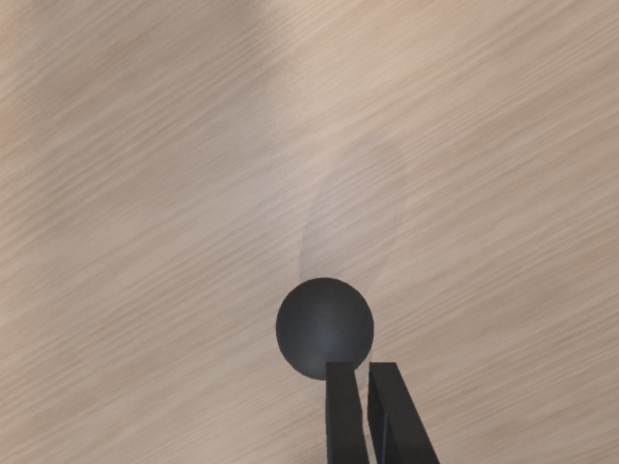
Calculate the distance from the ball at pixel [324, 327] to pixel [593, 451].
Options: 237 mm | 144 mm
Answer:
237 mm
Calculate the distance from pixel [77, 463] to pixel [554, 410].
Options: 186 mm | 355 mm
Answer:
355 mm
Calculate the distance from pixel [75, 305] to pixel [48, 388].
Options: 133 mm | 251 mm | 71 mm | 38 mm
Answer:
71 mm
Calculate the distance from pixel [249, 324] to pixel [139, 409].
Options: 62 mm | 108 mm
Answer:
108 mm
Measured from the camera, is pixel [77, 463] farther than the ball at pixel [324, 327]?
Options: No | Yes
Answer:
Yes
For this image, determine the depth of pixel [249, 324].
Options: 94 mm | 1000 mm | 207 mm | 455 mm
Answer:
207 mm
Along the viewing direction, how far away is pixel [48, 388]?
Options: 98 mm | 221 mm | 147 mm | 332 mm
Answer:
221 mm
